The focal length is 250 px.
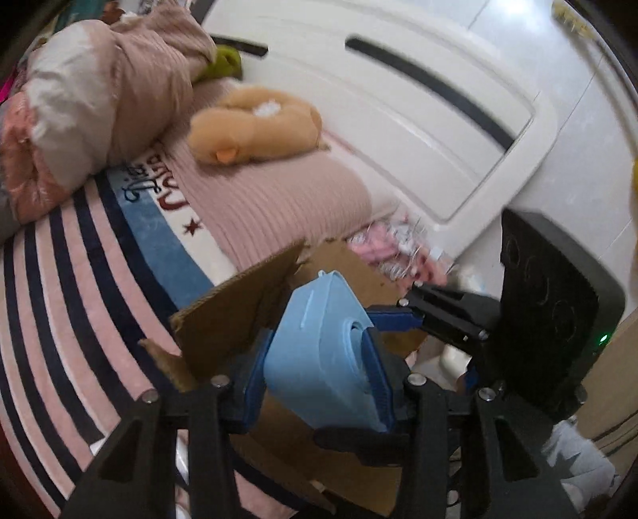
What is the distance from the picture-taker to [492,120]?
1.303ft

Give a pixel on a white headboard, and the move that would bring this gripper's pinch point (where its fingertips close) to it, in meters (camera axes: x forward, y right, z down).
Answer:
[398, 100], offset (0.372, 0.212, -0.481)

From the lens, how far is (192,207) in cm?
40.8

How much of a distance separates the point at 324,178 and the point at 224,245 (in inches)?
8.68

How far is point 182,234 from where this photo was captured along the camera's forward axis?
372 millimetres

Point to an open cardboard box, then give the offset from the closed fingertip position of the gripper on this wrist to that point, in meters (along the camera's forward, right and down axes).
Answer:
(235,315), offset (0.075, -0.073, 0.005)

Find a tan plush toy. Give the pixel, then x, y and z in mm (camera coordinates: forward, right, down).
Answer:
(255,127), at (382, -115, -260)

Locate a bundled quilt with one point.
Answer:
(99, 100)

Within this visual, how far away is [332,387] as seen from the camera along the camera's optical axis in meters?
0.07

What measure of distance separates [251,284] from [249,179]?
0.905 feet

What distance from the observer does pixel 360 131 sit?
1.955 ft

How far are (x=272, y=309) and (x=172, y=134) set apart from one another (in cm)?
49.8

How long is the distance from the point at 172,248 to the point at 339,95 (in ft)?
1.97

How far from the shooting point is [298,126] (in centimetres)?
46.1

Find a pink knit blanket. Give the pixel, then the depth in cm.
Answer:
(278, 199), 37.7 cm

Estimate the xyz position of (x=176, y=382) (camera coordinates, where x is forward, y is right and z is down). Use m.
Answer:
(0.111, -0.080, 0.063)

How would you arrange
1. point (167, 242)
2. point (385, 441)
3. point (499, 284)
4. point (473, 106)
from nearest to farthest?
1. point (385, 441)
2. point (167, 242)
3. point (473, 106)
4. point (499, 284)

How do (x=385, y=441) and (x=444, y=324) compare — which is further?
(x=444, y=324)

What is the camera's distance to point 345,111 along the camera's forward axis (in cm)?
59.0

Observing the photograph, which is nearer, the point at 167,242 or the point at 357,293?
the point at 357,293

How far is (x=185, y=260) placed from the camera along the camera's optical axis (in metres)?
0.35

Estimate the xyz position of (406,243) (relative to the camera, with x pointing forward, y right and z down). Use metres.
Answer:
(0.554, 0.210, -0.063)
